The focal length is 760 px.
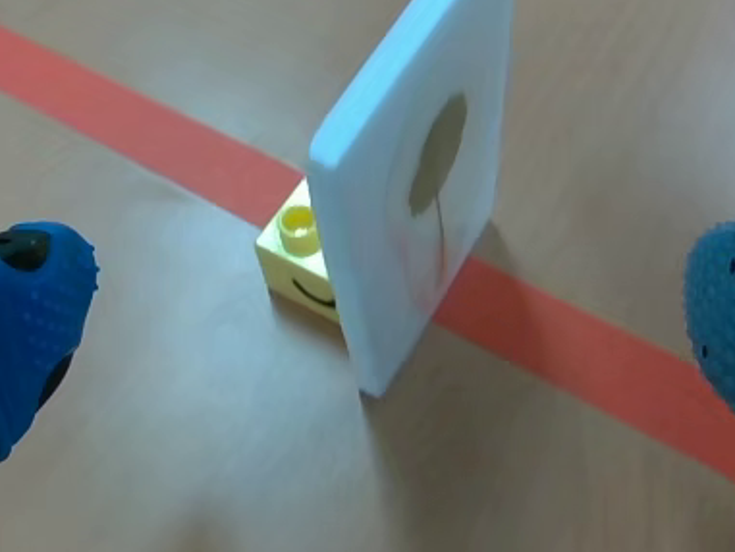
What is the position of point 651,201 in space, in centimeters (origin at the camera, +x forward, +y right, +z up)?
(18.5, 6.8, 1.8)

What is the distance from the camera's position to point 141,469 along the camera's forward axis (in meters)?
0.156

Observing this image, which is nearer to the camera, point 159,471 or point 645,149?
point 159,471

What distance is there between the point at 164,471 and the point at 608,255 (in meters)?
0.109

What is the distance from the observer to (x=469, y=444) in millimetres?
157

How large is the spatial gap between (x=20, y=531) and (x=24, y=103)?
117 mm

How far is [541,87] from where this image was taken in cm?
20.3

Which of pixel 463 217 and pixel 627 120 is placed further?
pixel 627 120

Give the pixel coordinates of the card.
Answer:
(421, 157)

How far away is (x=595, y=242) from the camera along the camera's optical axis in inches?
7.08

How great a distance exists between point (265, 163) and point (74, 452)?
0.083 m

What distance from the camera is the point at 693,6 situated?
0.713ft

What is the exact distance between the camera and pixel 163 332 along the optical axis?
171 mm

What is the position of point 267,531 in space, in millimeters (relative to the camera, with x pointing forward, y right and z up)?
(150, -20, -50)

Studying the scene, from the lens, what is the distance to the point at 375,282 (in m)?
0.121

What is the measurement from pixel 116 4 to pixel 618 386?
7.03 inches

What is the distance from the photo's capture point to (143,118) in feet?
0.661
